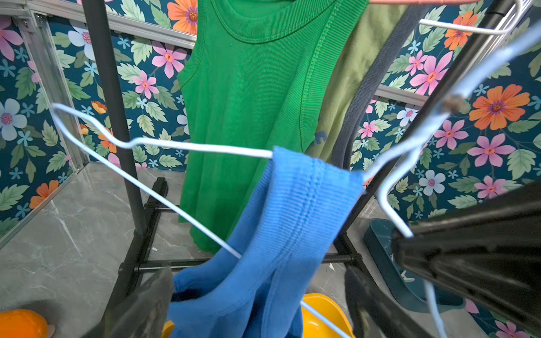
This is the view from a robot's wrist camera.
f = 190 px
The along-axis distance from the fingertips to the blue fabric at (316, 203) works out to 0.6 inches.
In the wrist camera image, pointing straight at the blue fabric at (316, 203) requires the gripper to move up.
To line up with the blue fabric at (316, 203), the gripper must shift right.
